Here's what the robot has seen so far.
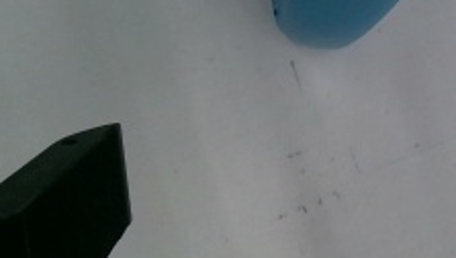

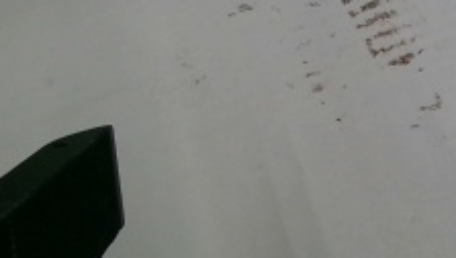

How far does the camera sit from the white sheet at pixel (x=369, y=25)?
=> Its depth is about 26.5 cm.
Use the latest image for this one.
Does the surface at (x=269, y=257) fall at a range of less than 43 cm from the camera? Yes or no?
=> Yes.
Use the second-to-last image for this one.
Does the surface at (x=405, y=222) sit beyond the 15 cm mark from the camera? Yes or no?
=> Yes.
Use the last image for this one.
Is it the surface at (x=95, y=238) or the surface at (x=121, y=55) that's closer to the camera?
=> It looks like the surface at (x=95, y=238) is nearer.
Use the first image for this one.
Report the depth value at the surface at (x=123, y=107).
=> Approximately 22.8 cm.
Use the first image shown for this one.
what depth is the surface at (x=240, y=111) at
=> Estimated at 22.2 cm.
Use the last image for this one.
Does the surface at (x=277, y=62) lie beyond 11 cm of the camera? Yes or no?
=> Yes.
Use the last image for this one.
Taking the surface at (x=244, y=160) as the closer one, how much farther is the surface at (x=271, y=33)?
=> 3.6 cm behind.
